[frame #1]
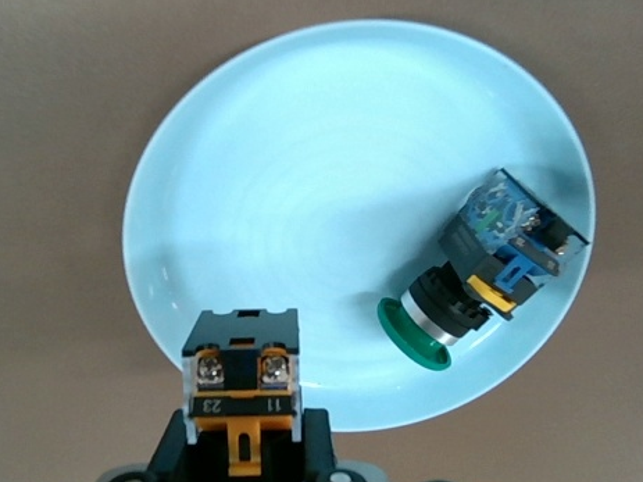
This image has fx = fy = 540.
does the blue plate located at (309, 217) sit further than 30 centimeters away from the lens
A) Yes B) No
B) No
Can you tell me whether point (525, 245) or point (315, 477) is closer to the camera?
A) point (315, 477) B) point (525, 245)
A) point (315, 477)
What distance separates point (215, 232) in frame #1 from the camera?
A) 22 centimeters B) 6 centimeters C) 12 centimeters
A) 22 centimeters
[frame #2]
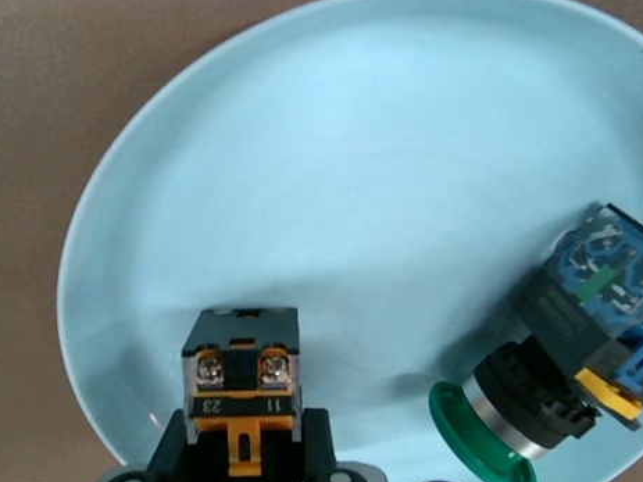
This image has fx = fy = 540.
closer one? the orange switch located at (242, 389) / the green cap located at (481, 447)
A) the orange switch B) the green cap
A) the orange switch
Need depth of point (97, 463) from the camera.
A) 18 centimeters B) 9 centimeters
A) 18 centimeters
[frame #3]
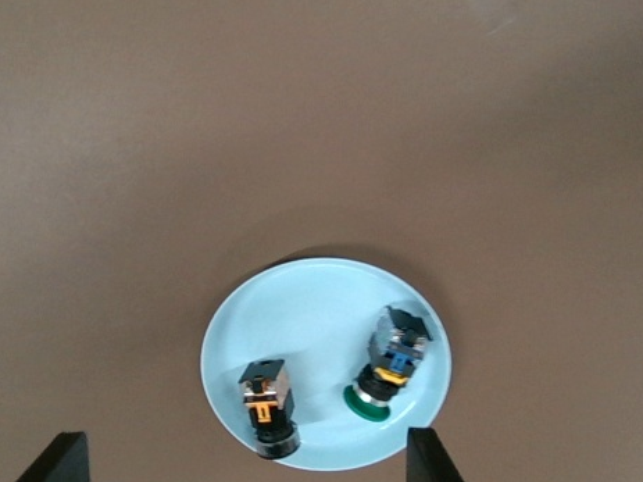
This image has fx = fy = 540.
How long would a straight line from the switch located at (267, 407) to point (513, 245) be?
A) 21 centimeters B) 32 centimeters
A) 21 centimeters
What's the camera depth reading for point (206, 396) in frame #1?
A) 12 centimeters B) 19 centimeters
A) 12 centimeters
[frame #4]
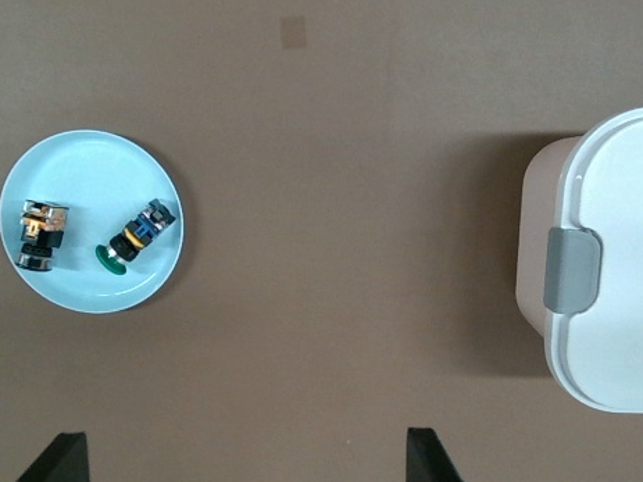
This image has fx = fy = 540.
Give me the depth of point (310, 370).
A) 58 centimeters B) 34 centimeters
A) 58 centimeters
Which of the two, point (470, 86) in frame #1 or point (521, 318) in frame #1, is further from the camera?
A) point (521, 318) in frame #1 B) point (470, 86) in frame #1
A) point (521, 318) in frame #1
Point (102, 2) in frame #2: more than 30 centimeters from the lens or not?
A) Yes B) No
B) No
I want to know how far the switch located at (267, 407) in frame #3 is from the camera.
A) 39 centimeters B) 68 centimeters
A) 39 centimeters
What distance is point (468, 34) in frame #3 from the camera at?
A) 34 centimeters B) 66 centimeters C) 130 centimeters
A) 34 centimeters
